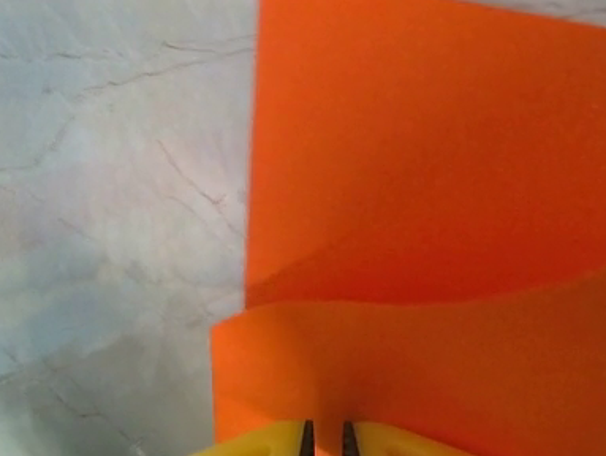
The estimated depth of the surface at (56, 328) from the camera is 15.7cm.
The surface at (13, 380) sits 18.5cm from the camera.
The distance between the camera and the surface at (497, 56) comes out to 6.7cm.
